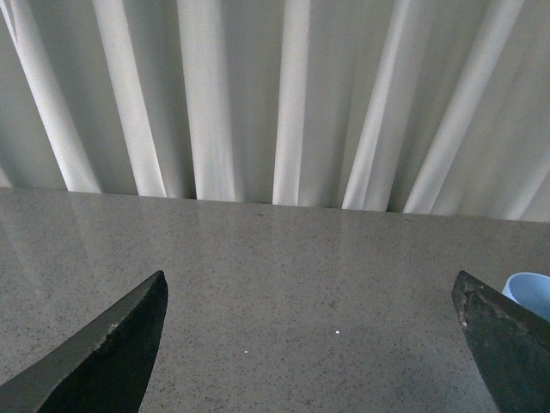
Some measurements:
Would you say the blue cup located at (528, 288) is left or right of the gripper?

Right

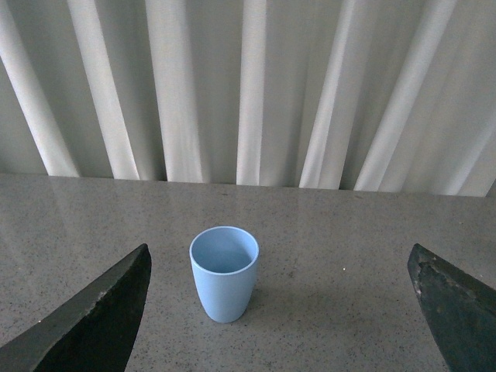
Would you say the blue cup located at (222, 251) is left or right of the gripper?

Left

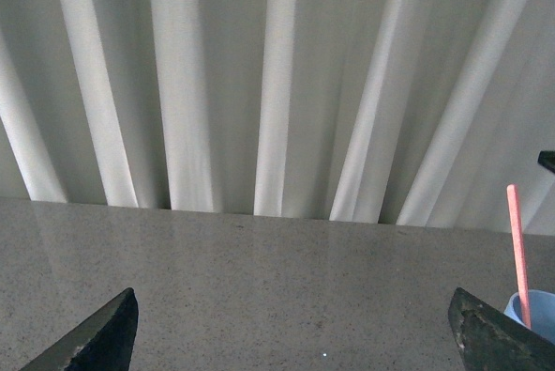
Would you say the blue cup located at (541, 300) is left or right of the gripper?

Right

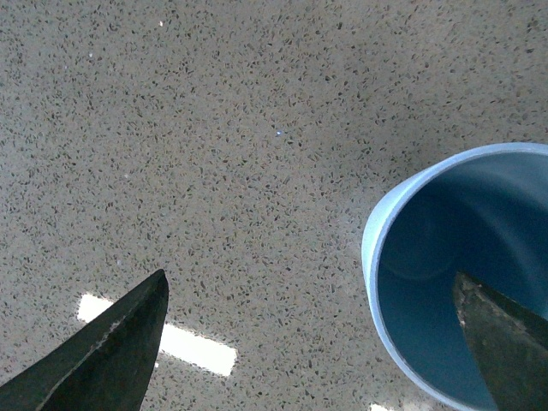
Would you say the blue cup located at (471, 214) is left or right of the gripper?

Right

